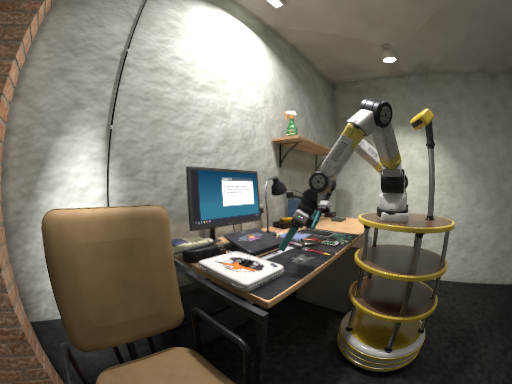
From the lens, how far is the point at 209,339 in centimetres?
114.3

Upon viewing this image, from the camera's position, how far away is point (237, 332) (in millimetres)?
1272

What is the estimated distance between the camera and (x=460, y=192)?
1532mm

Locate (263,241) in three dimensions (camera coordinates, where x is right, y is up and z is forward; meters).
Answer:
(0.035, -0.234, 0.970)

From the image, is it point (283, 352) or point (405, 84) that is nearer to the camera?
point (283, 352)

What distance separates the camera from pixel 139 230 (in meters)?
0.592

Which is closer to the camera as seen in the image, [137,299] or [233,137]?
[137,299]

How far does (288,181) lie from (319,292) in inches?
39.95

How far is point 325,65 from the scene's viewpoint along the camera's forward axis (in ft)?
6.810

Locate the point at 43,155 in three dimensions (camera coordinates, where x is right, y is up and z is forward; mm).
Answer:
(-829, 142, 505)

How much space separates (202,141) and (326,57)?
1814 mm

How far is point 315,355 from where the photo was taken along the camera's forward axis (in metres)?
1.003

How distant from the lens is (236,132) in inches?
50.47

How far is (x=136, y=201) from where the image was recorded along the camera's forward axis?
0.839 meters

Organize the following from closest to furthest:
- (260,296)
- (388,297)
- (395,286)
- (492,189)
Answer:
(260,296)
(388,297)
(395,286)
(492,189)

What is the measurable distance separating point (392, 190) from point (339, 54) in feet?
5.851

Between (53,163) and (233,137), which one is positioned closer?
(53,163)

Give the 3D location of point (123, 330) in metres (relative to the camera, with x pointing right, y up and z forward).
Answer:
(-0.429, -0.448, 0.477)

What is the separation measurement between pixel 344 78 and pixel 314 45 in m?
0.838

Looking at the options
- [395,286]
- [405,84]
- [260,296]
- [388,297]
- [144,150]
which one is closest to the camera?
[260,296]

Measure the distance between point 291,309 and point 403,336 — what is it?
98.0 centimetres

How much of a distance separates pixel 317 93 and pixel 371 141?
34.99 inches

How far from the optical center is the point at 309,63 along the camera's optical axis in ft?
6.721
